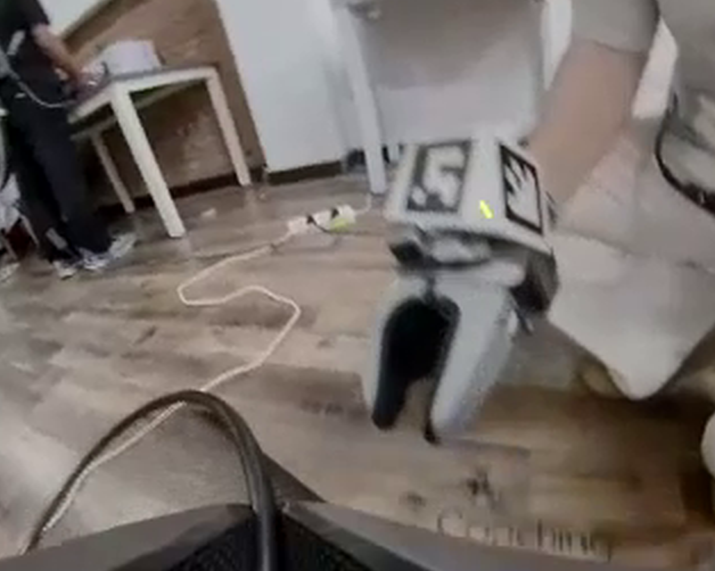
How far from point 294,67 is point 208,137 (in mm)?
801

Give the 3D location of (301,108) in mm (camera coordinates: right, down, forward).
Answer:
(-241, -884, 1618)

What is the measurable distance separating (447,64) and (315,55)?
0.589 metres

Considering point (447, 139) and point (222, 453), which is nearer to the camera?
point (447, 139)

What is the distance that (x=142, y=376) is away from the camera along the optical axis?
0.639 m

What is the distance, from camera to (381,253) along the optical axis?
96.0 centimetres

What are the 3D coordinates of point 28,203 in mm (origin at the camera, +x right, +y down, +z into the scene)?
(-1528, -462, 1163)

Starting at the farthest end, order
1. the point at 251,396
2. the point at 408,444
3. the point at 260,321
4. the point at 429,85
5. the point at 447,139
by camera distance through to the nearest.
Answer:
the point at 429,85 > the point at 260,321 > the point at 251,396 > the point at 408,444 > the point at 447,139

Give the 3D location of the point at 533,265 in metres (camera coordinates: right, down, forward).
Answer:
(0.107, -0.014, 0.208)

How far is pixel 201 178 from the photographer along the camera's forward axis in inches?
84.45

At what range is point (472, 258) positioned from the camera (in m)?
0.222

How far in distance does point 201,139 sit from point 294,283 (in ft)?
5.456

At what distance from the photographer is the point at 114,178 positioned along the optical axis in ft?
7.251

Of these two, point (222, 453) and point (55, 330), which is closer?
point (222, 453)

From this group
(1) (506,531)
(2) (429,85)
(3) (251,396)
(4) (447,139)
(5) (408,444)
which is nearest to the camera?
(4) (447,139)

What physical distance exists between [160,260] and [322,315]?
0.894 metres

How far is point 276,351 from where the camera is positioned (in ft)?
2.173

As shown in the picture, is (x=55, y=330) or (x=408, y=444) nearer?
(x=408, y=444)

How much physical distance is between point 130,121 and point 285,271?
99.9 centimetres

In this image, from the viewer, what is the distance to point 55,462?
1.435ft

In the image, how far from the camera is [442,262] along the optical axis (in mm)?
240

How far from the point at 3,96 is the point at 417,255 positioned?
1.819 m

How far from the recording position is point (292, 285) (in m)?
0.882
